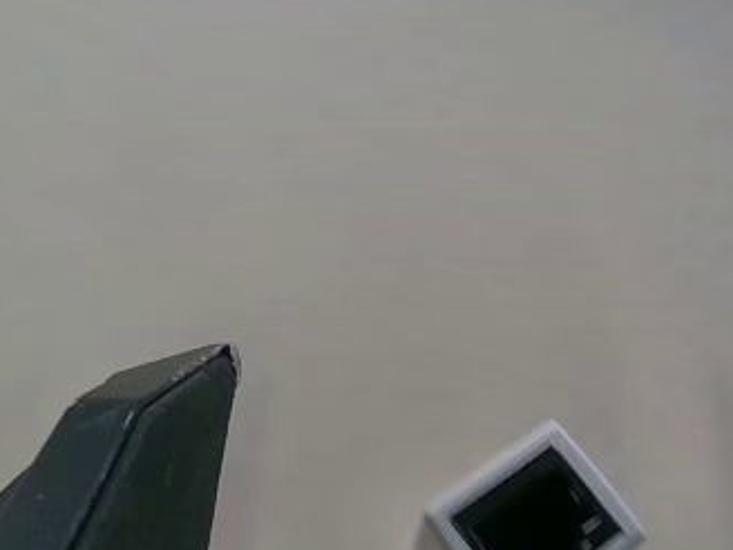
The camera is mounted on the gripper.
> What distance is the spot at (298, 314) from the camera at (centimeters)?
14.1 cm
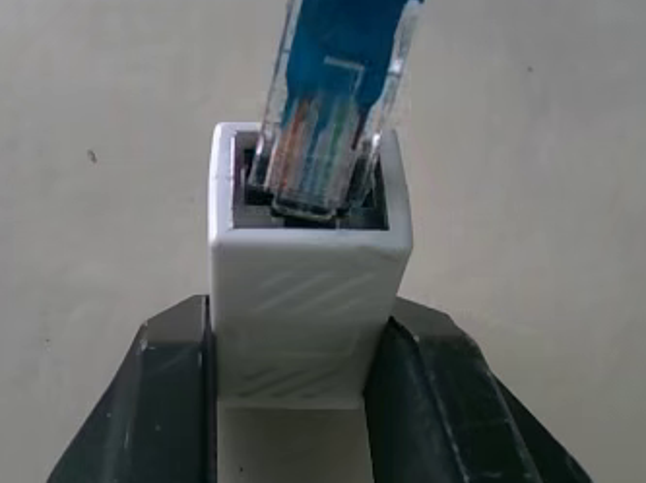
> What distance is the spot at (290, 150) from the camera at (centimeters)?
7.6 cm
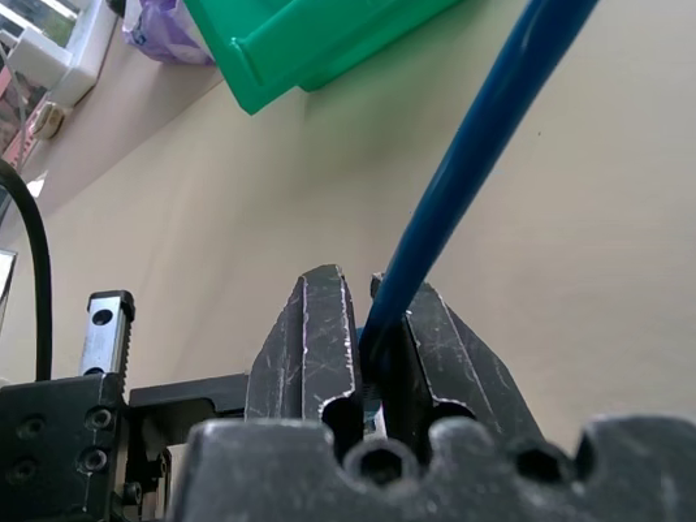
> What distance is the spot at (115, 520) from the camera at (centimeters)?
10.5 cm
